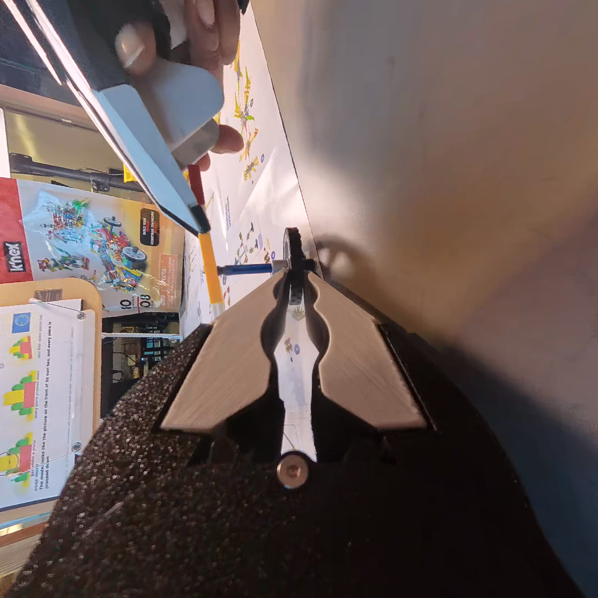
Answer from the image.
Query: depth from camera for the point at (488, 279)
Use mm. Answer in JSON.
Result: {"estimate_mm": 84}
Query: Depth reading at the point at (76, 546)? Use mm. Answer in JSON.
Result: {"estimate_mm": 44}
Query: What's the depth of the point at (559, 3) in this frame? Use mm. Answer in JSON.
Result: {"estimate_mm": 70}
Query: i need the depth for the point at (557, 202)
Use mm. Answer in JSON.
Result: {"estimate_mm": 70}
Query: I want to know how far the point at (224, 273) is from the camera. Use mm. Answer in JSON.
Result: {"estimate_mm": 159}
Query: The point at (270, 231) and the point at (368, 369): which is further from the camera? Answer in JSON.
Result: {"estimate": "point at (270, 231)"}
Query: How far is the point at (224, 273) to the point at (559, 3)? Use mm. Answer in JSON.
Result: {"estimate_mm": 155}
